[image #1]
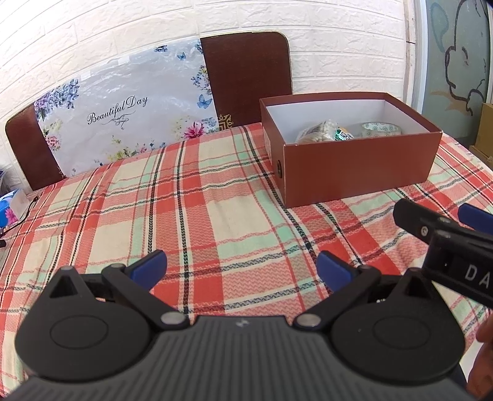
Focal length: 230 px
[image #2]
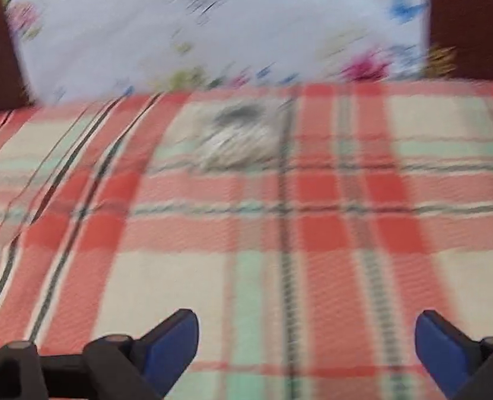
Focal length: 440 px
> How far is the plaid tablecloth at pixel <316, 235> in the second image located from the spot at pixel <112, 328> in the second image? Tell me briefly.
About 13.2 cm.
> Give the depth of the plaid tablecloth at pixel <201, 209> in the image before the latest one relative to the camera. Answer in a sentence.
It's 33.4 cm away.
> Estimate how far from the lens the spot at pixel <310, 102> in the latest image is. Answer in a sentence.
The camera is 40.7 cm from the spot at pixel <310, 102> in the latest image.
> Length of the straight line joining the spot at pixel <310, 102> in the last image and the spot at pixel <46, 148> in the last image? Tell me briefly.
roughly 25.8 cm
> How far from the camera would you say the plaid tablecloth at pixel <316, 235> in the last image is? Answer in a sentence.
It's about 26.7 cm away.
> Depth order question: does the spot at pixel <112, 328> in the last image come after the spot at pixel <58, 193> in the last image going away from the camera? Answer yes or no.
No
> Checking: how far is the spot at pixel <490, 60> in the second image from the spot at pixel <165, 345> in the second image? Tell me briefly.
Just about 47.2 cm.
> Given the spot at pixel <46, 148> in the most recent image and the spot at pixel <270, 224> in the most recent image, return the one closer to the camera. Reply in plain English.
Should be the spot at pixel <270, 224> in the most recent image.
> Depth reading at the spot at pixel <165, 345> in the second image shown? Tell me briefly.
Roughly 11.3 cm from the viewpoint.
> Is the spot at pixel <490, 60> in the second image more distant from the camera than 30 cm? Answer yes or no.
Yes
